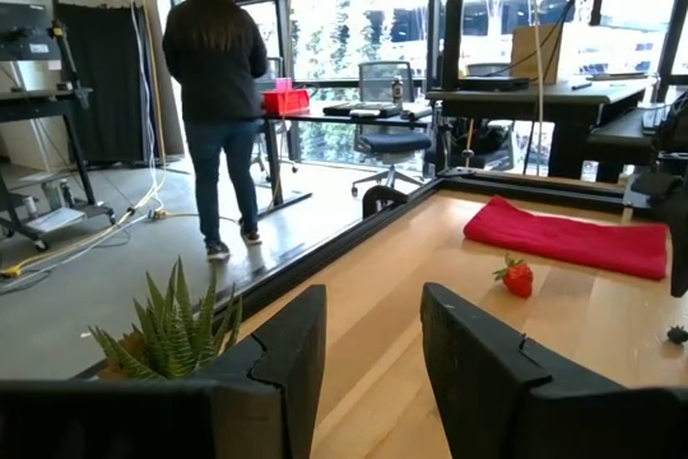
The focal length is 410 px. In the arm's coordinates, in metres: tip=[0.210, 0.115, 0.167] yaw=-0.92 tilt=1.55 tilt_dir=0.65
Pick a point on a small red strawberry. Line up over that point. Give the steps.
Small red strawberry: at (515, 274)
Going straight down, the gripper lands: below the picture
Gap right in the picture ≈ 0.179 m
Gap up in the picture ≈ 0.313 m
Picture right, in the arm's axes = (cos(yaw), sin(yaw)) = (cos(-0.92), sin(-0.92)) = (0.606, -0.796)
Picture up, in the arm's axes = (-sin(yaw), cos(yaw)) = (0.796, 0.606)
Move = gap right × picture right + gap up × picture up = 0.179 × (0.606, -0.796) + 0.313 × (0.796, 0.606) = (0.358, 0.047) m
New position = tip + move = (0.210, 0.115) + (0.358, 0.047) = (0.568, 0.162) m
Length of the move = √(0.358² + 0.047²) = 0.361 m
Lined up already (within 0.02 m)? 0.361 ≥ 0.02, so no
